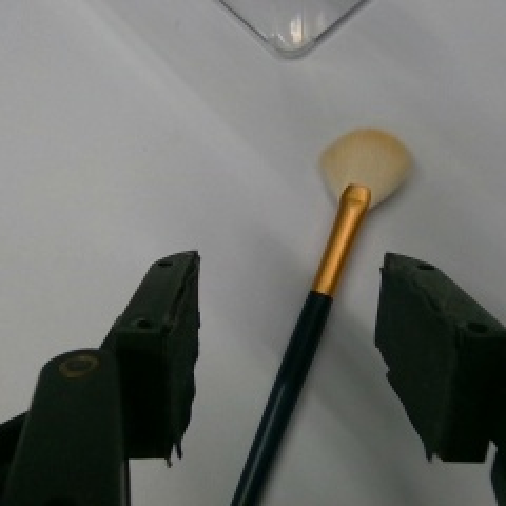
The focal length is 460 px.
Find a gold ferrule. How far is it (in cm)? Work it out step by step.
Pixel: (355, 203)
Endpoints: (323, 294), (359, 186)
Apparent size = sqrt((359 - 323)**2 + (294 - 186)**2) = 114 px
True size ~ 3.5 cm
Distance from the camera = focal length * true size / apparent size = 460 * 3.5 / 114 = 14.1 cm
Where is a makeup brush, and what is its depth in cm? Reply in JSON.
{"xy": [367, 161], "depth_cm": 14.1}
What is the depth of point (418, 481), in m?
0.12
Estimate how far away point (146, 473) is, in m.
0.14
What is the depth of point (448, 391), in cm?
7.1
